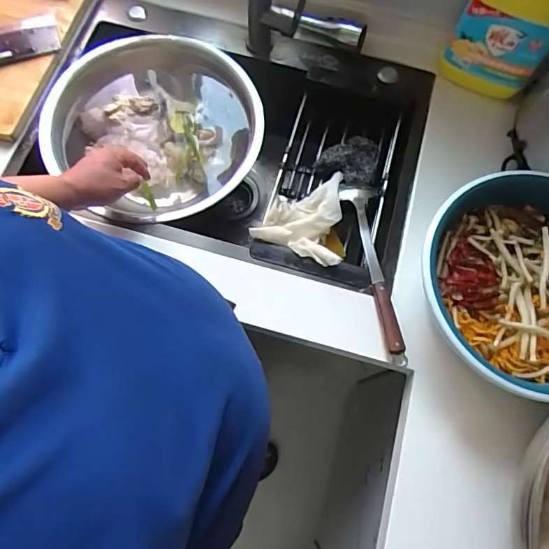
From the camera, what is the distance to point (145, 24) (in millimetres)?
836

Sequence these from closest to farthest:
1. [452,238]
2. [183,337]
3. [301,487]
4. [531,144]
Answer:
[183,337], [452,238], [531,144], [301,487]

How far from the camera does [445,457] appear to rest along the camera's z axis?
0.767 m

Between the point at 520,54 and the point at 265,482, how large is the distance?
123.4 centimetres

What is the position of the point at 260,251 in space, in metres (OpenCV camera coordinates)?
(-0.021, -0.036, 0.696)

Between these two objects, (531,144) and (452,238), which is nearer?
(452,238)

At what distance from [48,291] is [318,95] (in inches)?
28.40

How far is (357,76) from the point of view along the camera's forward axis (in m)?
0.823

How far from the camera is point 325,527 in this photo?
1.206 m

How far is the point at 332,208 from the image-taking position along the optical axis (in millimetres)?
726

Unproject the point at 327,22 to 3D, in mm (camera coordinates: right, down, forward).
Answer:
(96, -460, 812)

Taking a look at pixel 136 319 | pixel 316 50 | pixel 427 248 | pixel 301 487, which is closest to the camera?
pixel 136 319

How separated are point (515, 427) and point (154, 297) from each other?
25.12 inches

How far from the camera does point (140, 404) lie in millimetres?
269

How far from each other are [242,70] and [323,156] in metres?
0.217

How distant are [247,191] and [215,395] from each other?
0.713 metres

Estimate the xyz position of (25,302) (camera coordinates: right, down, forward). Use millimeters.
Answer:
(-136, 15, 242)

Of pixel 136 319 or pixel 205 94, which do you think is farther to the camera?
pixel 205 94

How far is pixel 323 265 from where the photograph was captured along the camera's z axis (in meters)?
0.682

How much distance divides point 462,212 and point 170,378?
509 millimetres

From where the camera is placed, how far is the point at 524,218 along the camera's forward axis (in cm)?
65.7

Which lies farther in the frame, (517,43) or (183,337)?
(517,43)

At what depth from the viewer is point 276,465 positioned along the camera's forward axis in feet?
4.391
